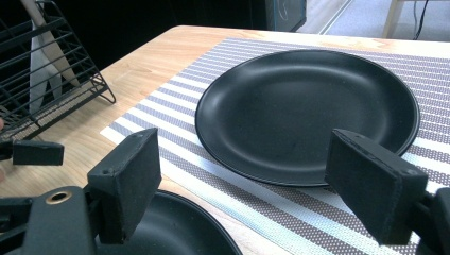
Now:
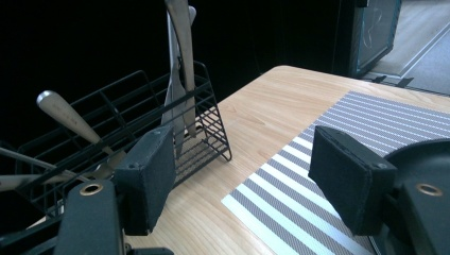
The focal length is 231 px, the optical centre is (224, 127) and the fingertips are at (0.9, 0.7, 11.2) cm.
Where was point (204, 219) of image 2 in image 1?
[83, 148]
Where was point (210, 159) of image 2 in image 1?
[88, 99]
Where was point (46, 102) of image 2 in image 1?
out of view
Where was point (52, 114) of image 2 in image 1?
out of view
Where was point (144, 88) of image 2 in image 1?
[4, 34]
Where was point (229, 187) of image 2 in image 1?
[109, 121]
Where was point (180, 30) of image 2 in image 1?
out of view
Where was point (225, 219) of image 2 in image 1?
[101, 144]
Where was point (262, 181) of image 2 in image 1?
[139, 112]
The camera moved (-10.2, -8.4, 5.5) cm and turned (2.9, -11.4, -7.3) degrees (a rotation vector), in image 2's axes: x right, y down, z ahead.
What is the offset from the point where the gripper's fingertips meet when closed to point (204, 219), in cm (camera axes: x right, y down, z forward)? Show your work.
Match in image 1: (83, 148)
Lens distortion: small
Without the rotation = (83, 148) rotated by (-2.9, 11.4, 7.3) degrees = (137, 144)
Disparity in y = 144 − 219 = -75 px
Pixels from centre = 144 − 127 = 17 px
Depth = (focal length × move down − pixels from centre × move ahead) ÷ disparity = (231 × (-8.4) − 17 × 5.5) ÷ (-75) = (-1940.4 − 93.5) ÷ (-75) = -2033.9 ÷ (-75) = 27.1 cm
Right of the camera = (x − centre x) × depth ÷ focal length = (204 − 224) × 27.1 ÷ 231 = -2.3 cm
Down from the camera = (y − centre y) × depth ÷ focal length = (219 − 127) × 27.1 ÷ 231 = 10.8 cm
From the fingertips = (right, down, depth) − fingertips = (-2.3, 10.8, 27.1) − (0.9, 0.7, 11.2) = (-3.2, 10.1, 15.9) cm
Would the fingertips close on that exact spot? no
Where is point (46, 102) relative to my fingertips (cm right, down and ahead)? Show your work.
Match in image 1: out of view, so can't triangulate
Depth by eye ≈ 14.1 cm
Right of the camera = (x − centre x) × depth ÷ focal length = (46 − 224) × 14.1 ÷ 231 = -10.9 cm
Down from the camera = (y − centre y) × depth ÷ focal length = (102 − 127) × 14.1 ÷ 231 = -1.5 cm
From the fingertips = (right, down, depth) − fingertips = (-10.9, -1.5, 14.1) − (0.9, 0.7, 11.2) = (-11.8, -2.2, 2.9) cm
Would the fingertips close on that exact spot? no
